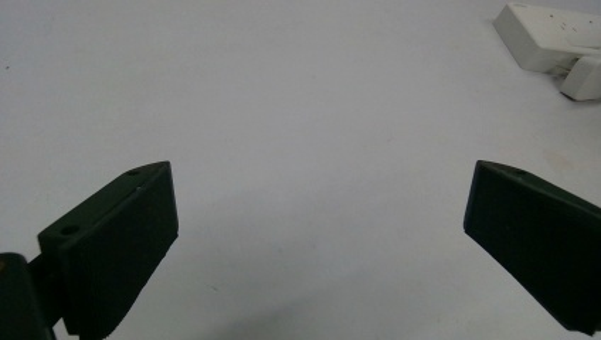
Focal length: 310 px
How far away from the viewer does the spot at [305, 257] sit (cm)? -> 15.2 centimetres.
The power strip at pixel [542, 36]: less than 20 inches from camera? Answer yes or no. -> Yes.
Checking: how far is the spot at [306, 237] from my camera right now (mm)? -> 158 millimetres.
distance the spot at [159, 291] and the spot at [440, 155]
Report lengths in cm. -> 18.4 centimetres.
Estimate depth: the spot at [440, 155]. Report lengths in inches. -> 8.2 inches.
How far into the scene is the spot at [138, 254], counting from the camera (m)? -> 0.073 metres.
